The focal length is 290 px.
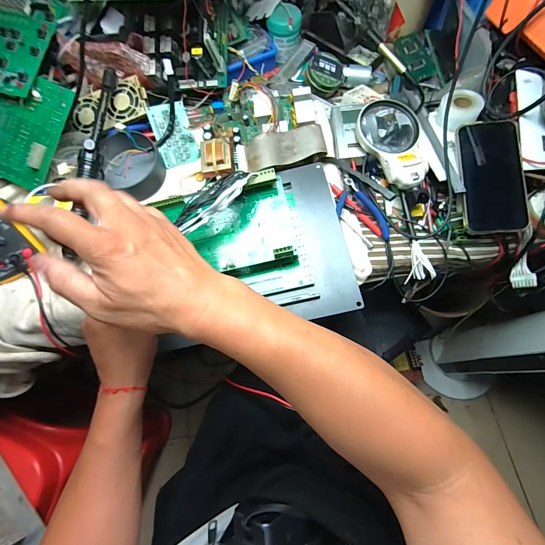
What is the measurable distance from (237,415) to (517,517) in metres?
0.341

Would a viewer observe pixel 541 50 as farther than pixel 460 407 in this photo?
No

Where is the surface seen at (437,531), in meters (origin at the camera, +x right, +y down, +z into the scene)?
(0.106, 0.166, 0.188)

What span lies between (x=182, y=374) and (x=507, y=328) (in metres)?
0.954

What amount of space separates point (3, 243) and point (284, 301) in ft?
1.260

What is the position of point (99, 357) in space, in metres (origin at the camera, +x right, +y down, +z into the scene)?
(-0.192, 0.094, 0.325)

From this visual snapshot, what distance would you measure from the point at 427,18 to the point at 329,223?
46.7 cm

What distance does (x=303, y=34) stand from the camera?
0.570m

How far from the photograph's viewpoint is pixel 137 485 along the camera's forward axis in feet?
1.059

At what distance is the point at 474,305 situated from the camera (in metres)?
0.717

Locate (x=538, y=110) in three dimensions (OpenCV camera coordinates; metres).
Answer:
(0.364, -0.222, 0.403)

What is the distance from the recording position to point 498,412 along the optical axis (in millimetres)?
1018

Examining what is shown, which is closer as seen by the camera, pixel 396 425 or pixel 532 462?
pixel 396 425

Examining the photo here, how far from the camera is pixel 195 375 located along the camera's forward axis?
1.007 metres

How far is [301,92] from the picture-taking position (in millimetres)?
476

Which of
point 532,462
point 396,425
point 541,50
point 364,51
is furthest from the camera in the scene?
point 532,462

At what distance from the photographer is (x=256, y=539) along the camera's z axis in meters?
0.311

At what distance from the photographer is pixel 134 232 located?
0.217 metres

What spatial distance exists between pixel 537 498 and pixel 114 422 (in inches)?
50.86

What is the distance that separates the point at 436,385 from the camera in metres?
0.978

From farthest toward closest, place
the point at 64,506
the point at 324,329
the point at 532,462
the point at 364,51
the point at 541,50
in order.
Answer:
the point at 532,462 → the point at 364,51 → the point at 541,50 → the point at 64,506 → the point at 324,329

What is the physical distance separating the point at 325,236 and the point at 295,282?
8.0 centimetres

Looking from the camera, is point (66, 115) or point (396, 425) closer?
point (396, 425)
